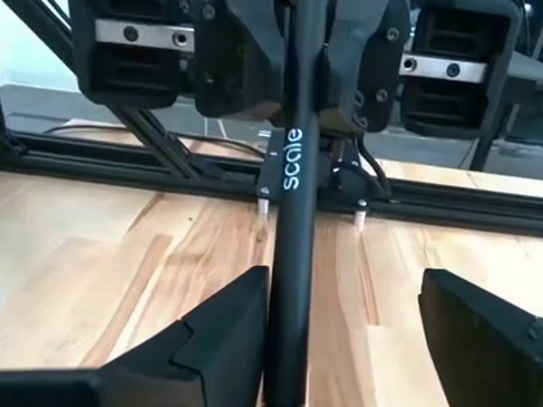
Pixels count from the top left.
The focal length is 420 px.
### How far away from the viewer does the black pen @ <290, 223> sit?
Approx. 4.2 inches.

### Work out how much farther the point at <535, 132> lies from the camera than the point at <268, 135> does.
Approx. 98.0 inches.

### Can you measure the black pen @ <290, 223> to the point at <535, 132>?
Approx. 145.9 inches.

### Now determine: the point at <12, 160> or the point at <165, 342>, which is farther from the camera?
The point at <12, 160>.

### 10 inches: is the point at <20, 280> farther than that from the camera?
Yes.

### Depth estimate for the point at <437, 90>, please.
Approx. 7.7 inches.

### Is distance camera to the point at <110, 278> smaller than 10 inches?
No.

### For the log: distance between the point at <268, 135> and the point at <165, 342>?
Approx. 23.0 inches.

